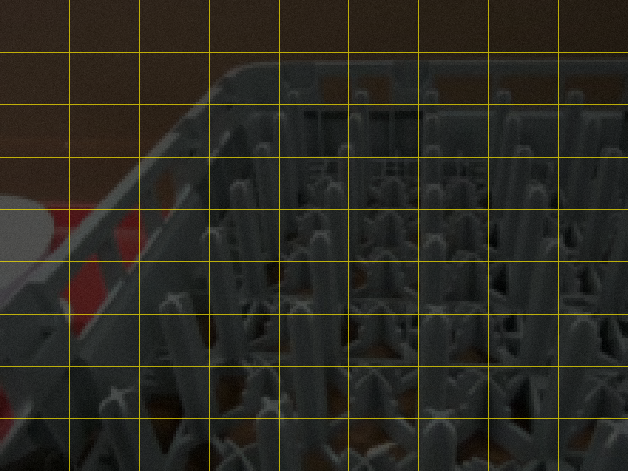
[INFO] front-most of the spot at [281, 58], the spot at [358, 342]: The spot at [358, 342]
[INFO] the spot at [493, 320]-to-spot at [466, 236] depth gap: 82 mm
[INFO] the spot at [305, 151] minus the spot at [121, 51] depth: -143 mm
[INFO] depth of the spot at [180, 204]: 367 mm
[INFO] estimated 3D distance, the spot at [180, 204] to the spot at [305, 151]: 144 mm
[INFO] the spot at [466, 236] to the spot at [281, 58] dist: 307 mm
